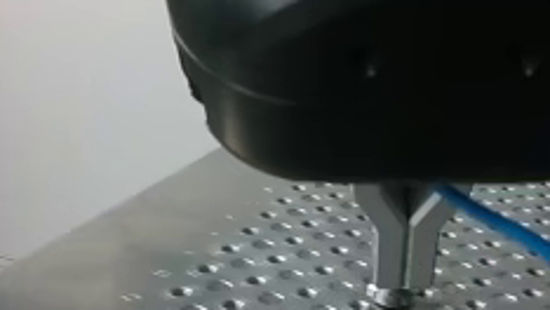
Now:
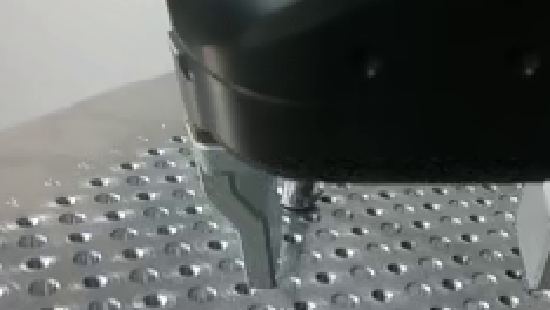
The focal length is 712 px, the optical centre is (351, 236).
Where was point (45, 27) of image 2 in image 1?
[54, 89]
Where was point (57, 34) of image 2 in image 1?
[66, 95]
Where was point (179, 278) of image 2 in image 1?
out of view
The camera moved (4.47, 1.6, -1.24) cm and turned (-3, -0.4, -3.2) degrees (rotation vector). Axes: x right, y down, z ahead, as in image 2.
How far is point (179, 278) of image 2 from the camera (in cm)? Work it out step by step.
Same point in image 1: out of view, so can't triangulate
Depth ≈ 22.5 cm
